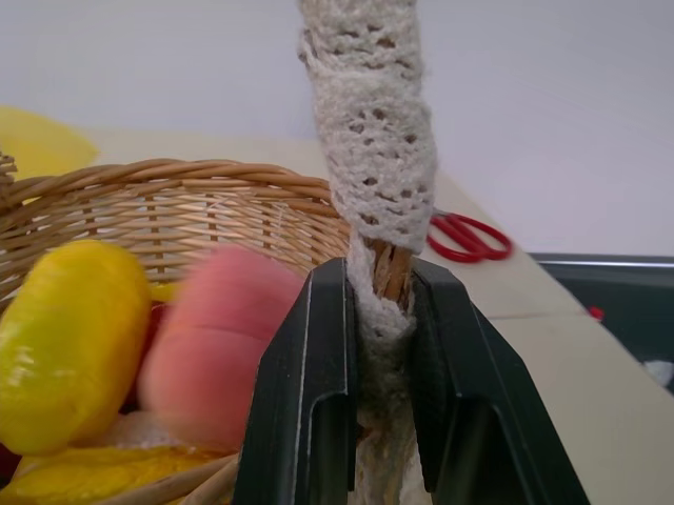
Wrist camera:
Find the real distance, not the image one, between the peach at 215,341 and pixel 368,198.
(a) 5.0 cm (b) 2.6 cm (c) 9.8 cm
c
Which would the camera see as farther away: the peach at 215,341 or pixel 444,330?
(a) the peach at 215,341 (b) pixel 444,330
a
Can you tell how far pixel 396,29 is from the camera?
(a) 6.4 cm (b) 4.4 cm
a
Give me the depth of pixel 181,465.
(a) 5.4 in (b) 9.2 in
a
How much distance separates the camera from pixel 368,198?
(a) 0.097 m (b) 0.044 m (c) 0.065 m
c
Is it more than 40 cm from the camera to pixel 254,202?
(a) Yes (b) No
b
